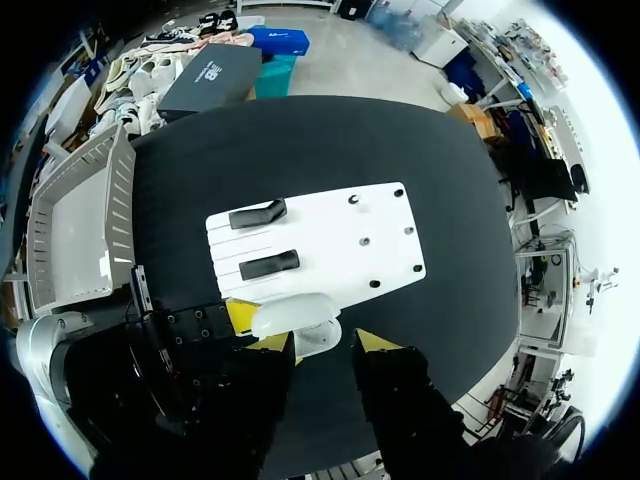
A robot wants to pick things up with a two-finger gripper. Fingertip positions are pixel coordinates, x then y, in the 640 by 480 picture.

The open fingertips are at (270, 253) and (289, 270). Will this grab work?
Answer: No

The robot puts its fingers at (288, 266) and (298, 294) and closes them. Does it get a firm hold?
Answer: No

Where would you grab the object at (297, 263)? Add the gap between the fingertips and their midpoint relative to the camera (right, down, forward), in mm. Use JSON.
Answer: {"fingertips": [[264, 248], [273, 282]], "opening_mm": 42, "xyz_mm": [-66, 18, 247]}

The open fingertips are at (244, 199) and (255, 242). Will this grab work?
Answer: Yes

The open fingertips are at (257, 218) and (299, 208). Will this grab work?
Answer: No

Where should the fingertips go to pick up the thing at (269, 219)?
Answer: [[254, 202], [262, 235]]

